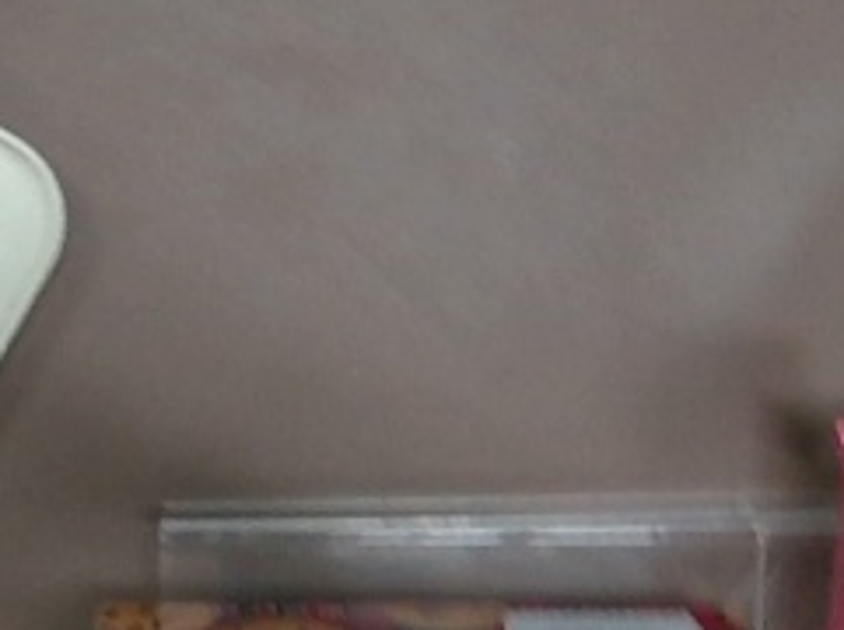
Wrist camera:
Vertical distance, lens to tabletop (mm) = 518
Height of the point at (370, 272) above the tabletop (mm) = 0
